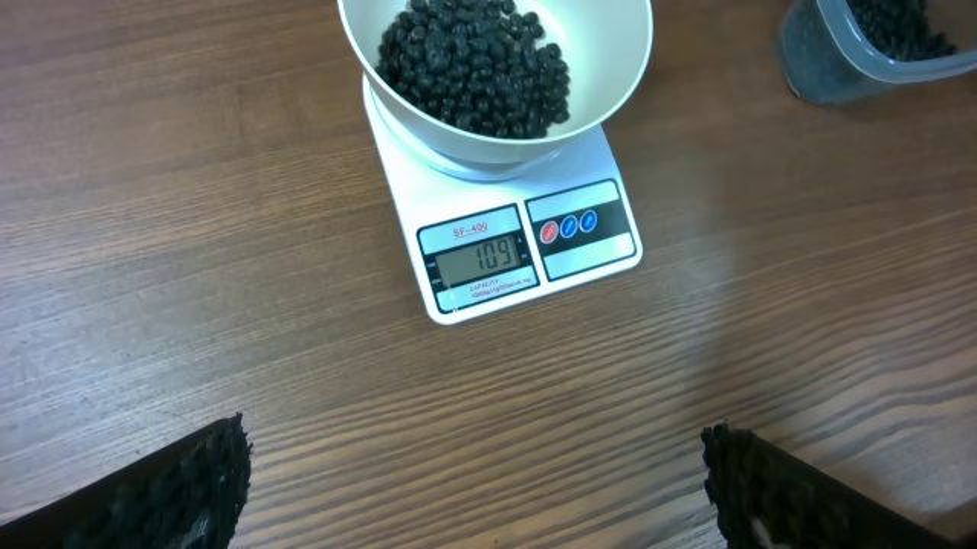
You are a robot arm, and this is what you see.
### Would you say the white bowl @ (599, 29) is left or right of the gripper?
right

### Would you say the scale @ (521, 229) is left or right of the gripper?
right

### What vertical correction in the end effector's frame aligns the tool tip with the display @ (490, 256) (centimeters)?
down by 5.5cm

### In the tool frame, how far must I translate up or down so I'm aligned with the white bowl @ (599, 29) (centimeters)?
up by 7.5cm

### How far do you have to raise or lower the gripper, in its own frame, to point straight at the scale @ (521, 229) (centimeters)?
down by 4.2cm

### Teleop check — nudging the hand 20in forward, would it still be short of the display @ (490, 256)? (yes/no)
no

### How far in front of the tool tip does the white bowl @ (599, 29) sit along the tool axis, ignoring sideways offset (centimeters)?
27.4cm

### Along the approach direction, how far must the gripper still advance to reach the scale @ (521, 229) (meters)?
0.229m

